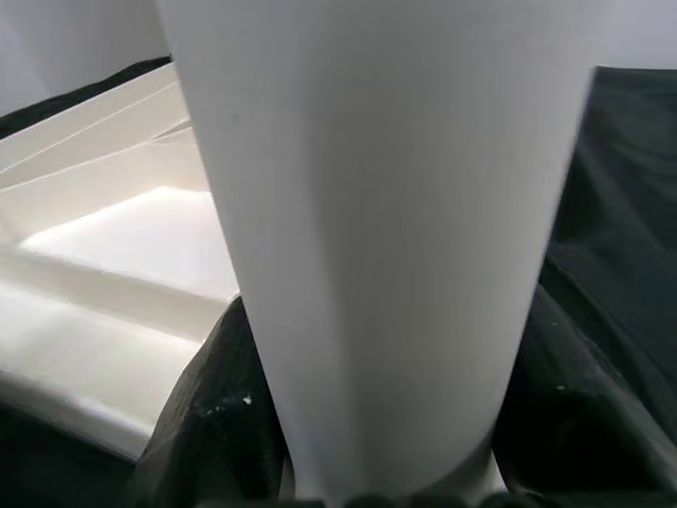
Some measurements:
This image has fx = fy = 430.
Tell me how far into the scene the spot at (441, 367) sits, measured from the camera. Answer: about 2.1 inches
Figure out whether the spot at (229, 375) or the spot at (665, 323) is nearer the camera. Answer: the spot at (229, 375)
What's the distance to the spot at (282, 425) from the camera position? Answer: about 2.4 inches
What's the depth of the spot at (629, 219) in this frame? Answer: about 10.0 inches
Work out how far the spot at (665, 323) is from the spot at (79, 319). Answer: about 10.6 inches
